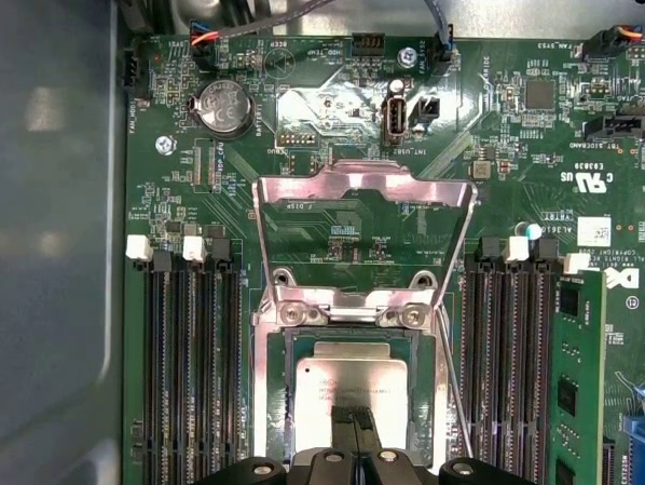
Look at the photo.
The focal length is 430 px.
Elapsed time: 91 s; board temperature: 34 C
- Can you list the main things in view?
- Circuit board, processor, metal frame, memory slots, memory module, coin battery, cables, gripper
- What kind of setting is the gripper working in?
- It is working over a green computer motherboard mounted in a metal case.
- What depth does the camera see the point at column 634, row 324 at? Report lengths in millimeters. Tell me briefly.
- Around 163 millimetres.
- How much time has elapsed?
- 91 s
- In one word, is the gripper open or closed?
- Closed
